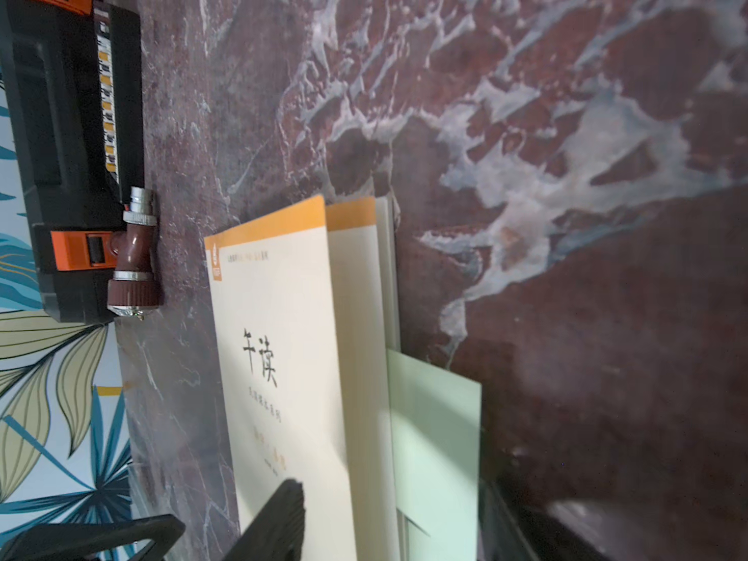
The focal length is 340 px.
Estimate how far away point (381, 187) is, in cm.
11.3
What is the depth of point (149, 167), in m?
0.30
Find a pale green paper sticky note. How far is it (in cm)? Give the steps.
Position in the image: (434, 398)
Endpoints: (434, 366), (434, 543)
Span in pixels = 543 - 366 = 177 px
True span ≈ 5.7 cm
Depth = focal length * true span / span in pixels = 340 * 5.7 / 177 = 10.9 cm
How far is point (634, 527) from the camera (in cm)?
7.4
